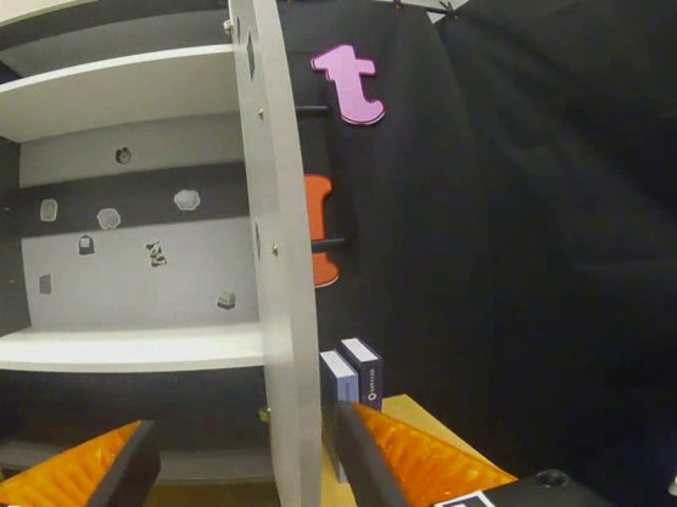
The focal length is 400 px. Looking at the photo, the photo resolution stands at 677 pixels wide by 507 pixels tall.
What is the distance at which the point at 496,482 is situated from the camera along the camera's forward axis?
0.283 feet

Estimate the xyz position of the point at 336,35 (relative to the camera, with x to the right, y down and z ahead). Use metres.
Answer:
(0.036, -0.685, 0.941)

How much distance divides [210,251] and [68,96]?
403mm

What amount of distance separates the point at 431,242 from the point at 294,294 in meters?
0.807

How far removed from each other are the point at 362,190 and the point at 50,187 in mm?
705

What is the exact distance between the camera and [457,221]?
993 millimetres

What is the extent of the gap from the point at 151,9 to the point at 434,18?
0.963 m

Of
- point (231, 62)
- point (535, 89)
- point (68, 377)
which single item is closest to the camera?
point (231, 62)

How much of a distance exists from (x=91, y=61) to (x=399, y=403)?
46.06 inches

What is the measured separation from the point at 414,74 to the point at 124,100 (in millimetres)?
789

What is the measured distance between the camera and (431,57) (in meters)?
1.000

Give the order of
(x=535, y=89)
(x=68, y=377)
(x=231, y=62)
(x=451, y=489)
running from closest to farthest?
(x=451, y=489), (x=231, y=62), (x=68, y=377), (x=535, y=89)

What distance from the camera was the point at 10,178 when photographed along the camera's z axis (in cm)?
53.4

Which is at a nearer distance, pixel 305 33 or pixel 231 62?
pixel 231 62

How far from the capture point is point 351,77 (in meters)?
0.939

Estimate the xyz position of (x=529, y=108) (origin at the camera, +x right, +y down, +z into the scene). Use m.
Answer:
(0.512, -0.401, 0.853)

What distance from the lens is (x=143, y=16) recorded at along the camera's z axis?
456 millimetres

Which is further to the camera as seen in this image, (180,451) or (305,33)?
(305,33)

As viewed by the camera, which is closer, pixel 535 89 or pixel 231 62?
pixel 231 62

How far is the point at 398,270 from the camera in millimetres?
966

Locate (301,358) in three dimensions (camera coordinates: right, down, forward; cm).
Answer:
(-2.0, 7.0, 22.3)

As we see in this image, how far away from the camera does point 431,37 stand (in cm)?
99.6

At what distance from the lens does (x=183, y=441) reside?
584mm
